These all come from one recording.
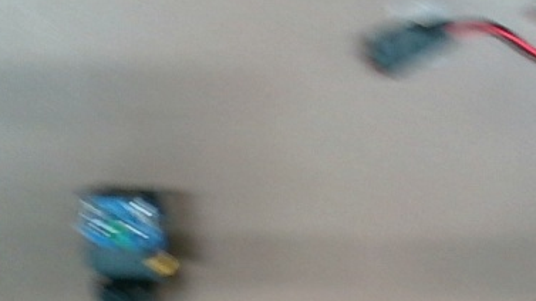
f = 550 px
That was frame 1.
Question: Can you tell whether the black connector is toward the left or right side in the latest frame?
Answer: right

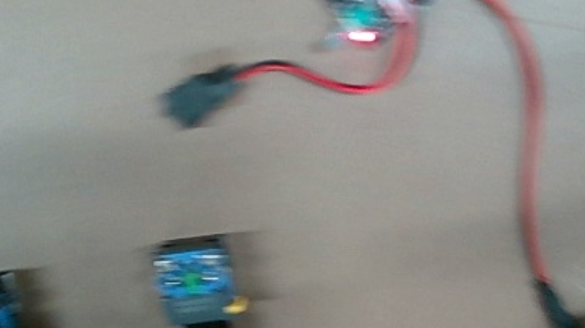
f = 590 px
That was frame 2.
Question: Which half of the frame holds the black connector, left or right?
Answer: left

